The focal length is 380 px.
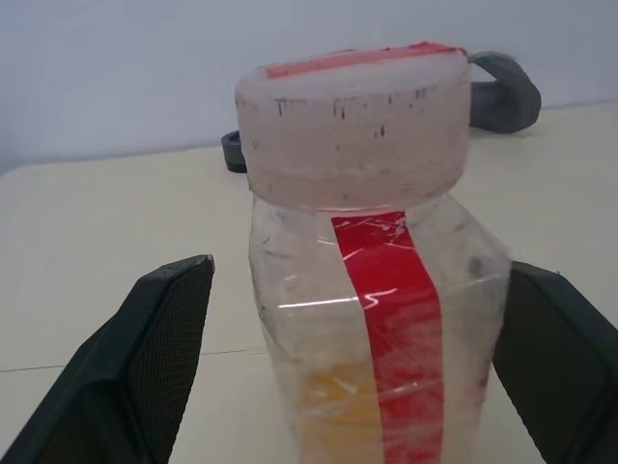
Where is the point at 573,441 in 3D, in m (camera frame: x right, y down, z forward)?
(0.046, 0.035, 0.064)

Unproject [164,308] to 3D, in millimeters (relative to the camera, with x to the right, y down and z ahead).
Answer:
(-25, 13, 69)

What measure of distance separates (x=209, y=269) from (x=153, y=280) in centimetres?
2.2

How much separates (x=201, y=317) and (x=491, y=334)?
0.064 m

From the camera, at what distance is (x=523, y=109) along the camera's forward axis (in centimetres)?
39.7

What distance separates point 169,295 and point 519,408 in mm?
74

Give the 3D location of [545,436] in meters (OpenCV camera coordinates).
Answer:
(0.045, 0.038, 0.071)

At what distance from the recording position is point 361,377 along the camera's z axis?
75 mm

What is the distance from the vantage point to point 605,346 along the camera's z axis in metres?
0.060

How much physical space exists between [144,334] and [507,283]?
0.067 m

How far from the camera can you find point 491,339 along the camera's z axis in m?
0.081

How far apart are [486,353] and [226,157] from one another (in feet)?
1.225

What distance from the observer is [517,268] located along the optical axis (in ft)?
0.244

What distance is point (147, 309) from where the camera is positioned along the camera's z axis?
0.067 metres

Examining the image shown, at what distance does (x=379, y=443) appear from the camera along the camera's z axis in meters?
0.081

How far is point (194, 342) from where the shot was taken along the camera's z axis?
85 mm

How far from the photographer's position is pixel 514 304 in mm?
76
